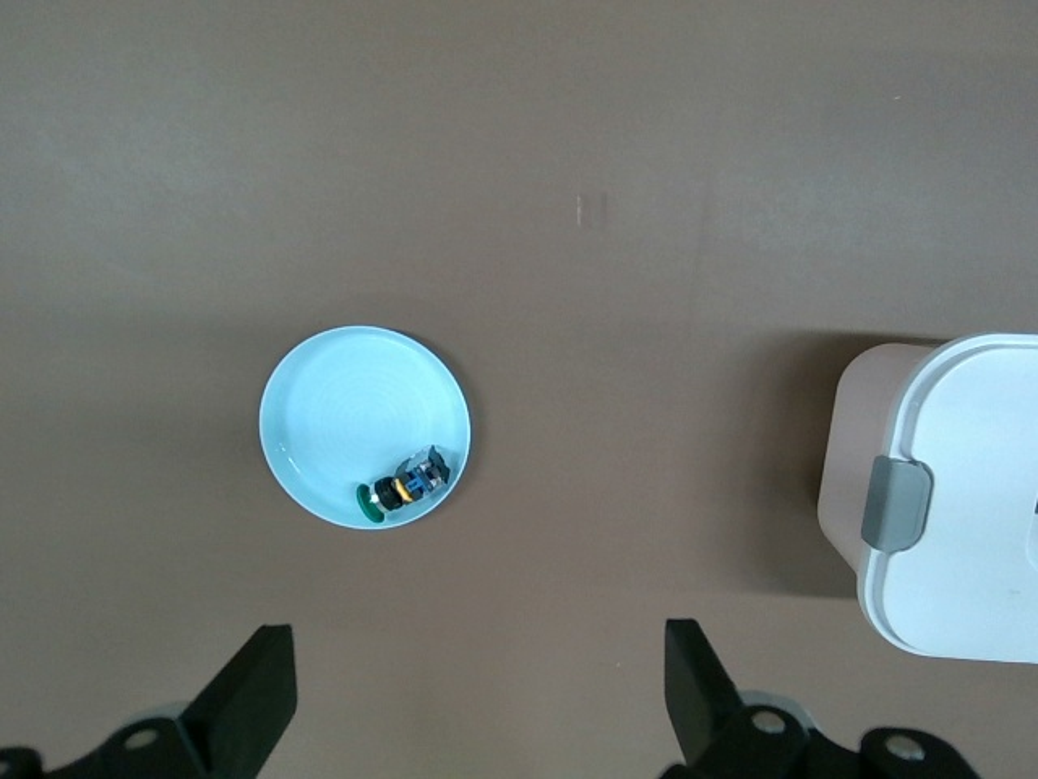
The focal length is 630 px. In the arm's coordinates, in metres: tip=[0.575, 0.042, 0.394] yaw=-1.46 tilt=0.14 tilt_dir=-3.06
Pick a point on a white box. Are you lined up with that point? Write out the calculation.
White box: pixel (973, 489)
Spot straight below the gripper: (513, 363)
Offset right in the image ≈ 0.303 m
Offset up in the image ≈ -0.060 m
Image right, in the arm's axes = (cos(yaw), sin(yaw)) = (cos(-1.46), sin(-1.46)) = (0.111, -0.994)
Image up, in the arm's axes = (-sin(yaw), cos(yaw)) = (0.994, 0.111)
Move = offset right × image right + offset up × image up = 0.303 × (0.111, -0.994) + (-0.060) × (0.994, 0.111) = (-0.026, -0.308) m
New position = tip + move = (0.575, 0.042) + (-0.026, -0.308) = (0.549, -0.266) m
Length of the move = √((-0.026)² + (-0.308)²) = 0.309 m
Lined up (within 0.02 m)? 0.309 ≥ 0.02, so no
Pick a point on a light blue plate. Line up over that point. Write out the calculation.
Light blue plate: pixel (349, 408)
Spot straight below the gripper: (513, 363)
Offset right in the image ≈ -0.150 m
Offset up in the image ≈ -0.038 m
Image right, in the arm's axes = (cos(yaw), sin(yaw)) = (cos(-1.46), sin(-1.46)) = (0.111, -0.994)
Image up, in the arm's axes = (-sin(yaw), cos(yaw)) = (0.994, 0.111)
Move = offset right × image right + offset up × image up = -0.150 × (0.111, -0.994) + (-0.038) × (0.994, 0.111) = (-0.054, 0.145) m
New position = tip + move = (0.575, 0.042) + (-0.054, 0.145) = (0.521, 0.187) m
Length of the move = √((-0.054)² + 0.145²) = 0.155 m
Lined up before moving (within 0.02 m)? 0.155 ≥ 0.02, so no
